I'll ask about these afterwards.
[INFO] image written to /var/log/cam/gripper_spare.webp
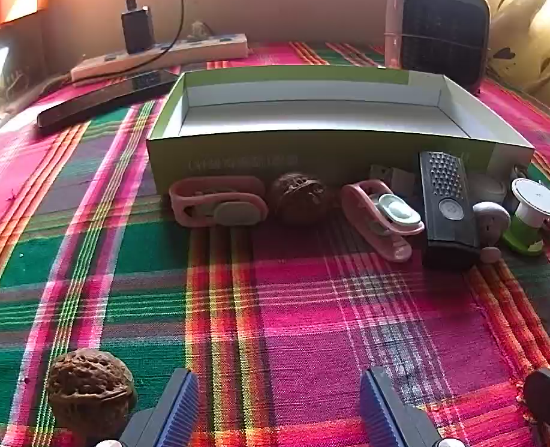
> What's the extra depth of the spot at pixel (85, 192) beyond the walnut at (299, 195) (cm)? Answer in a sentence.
The offset in depth of the spot at pixel (85, 192) relative to the walnut at (299, 195) is 5cm.
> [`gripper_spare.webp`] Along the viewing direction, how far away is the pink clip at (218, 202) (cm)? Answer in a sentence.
The camera sees the pink clip at (218, 202) at a depth of 18cm.
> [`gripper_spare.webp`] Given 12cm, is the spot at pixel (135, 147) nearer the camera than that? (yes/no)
No
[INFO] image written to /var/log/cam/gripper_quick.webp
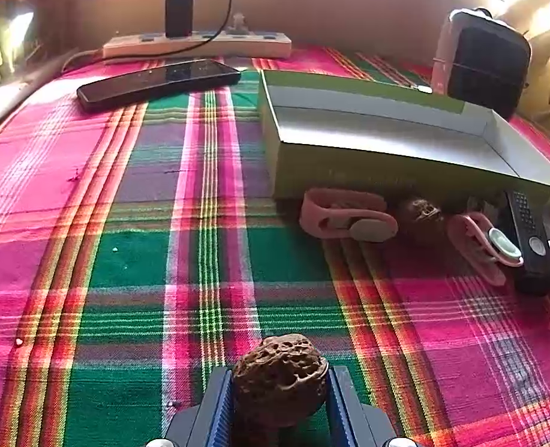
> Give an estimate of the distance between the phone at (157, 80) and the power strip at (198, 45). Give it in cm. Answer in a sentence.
The power strip at (198, 45) lies at a distance from the phone at (157, 80) of about 15cm.
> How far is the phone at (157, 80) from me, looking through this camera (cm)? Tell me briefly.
The depth of the phone at (157, 80) is 33cm.
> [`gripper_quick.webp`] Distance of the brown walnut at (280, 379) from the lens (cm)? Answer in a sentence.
Seen from the camera, the brown walnut at (280, 379) lies at a depth of 10cm.
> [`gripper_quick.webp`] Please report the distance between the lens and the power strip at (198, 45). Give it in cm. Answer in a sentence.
The range from the camera to the power strip at (198, 45) is 44cm.
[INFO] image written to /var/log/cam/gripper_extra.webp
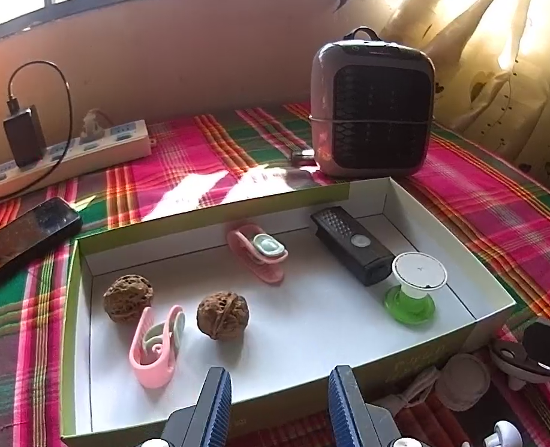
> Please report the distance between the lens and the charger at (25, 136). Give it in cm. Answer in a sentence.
The camera sees the charger at (25, 136) at a depth of 35cm.
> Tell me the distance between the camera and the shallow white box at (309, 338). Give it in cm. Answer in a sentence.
The distance from the camera to the shallow white box at (309, 338) is 20cm.
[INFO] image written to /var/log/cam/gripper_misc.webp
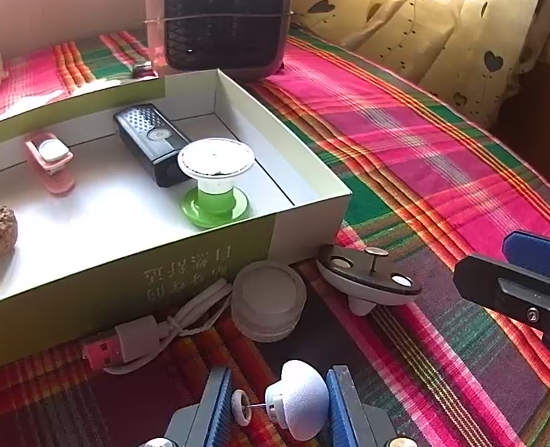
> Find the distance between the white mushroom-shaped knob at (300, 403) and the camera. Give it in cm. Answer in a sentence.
In camera coordinates, the white mushroom-shaped knob at (300, 403) has a depth of 10cm.
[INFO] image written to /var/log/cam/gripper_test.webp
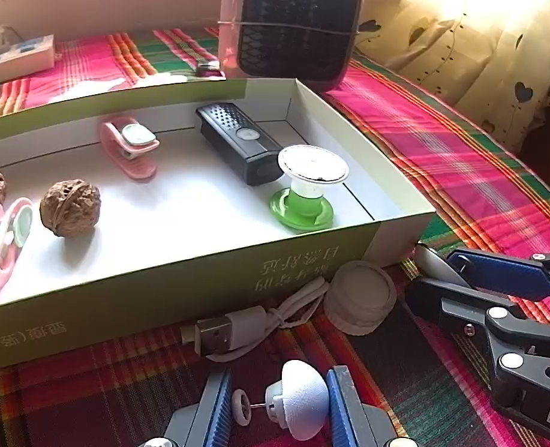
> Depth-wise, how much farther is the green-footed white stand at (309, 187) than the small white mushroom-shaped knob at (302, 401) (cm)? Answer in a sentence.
Behind the small white mushroom-shaped knob at (302, 401), at a greater camera distance, sits the green-footed white stand at (309, 187), by 7cm.
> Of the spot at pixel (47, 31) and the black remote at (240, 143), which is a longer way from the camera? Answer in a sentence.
Comparing the black remote at (240, 143) and the spot at pixel (47, 31), the more distant object is the spot at pixel (47, 31).
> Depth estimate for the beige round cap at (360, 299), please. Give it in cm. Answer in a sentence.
The range from the camera to the beige round cap at (360, 299) is 14cm.
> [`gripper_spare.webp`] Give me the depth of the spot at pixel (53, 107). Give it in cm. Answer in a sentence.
The range from the camera to the spot at pixel (53, 107) is 35cm.
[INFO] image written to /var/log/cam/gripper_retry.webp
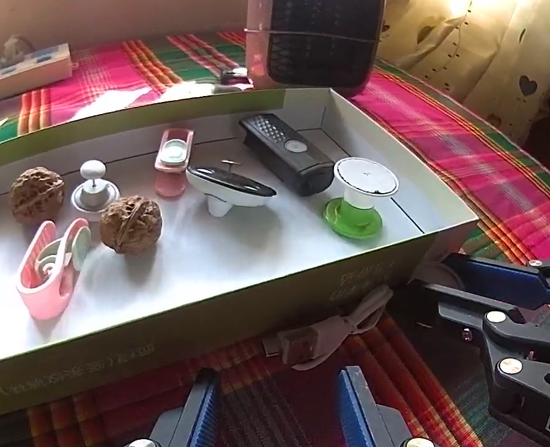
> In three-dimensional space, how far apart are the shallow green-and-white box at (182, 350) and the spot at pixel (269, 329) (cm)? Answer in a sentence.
Taking depth into account, the shallow green-and-white box at (182, 350) and the spot at pixel (269, 329) are 4cm apart.
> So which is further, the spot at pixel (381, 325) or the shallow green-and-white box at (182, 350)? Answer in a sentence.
When the spot at pixel (381, 325) and the shallow green-and-white box at (182, 350) are compared by camera distance, the farther is the spot at pixel (381, 325).
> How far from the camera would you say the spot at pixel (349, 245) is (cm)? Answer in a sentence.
The z-distance from the camera to the spot at pixel (349, 245) is 19cm.
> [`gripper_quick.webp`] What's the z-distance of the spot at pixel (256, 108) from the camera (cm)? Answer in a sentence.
As far as I can tell, the spot at pixel (256, 108) is 31cm from the camera.
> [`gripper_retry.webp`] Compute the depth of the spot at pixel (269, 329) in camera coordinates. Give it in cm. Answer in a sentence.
The spot at pixel (269, 329) appears at a camera distance of 14cm.
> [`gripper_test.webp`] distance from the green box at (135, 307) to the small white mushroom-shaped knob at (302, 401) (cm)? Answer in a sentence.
As the crow flies, the green box at (135, 307) to the small white mushroom-shaped knob at (302, 401) is 6cm.
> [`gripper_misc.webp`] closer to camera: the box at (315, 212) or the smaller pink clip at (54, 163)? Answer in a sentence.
Checking the box at (315, 212) against the smaller pink clip at (54, 163), the one with less depth is the box.
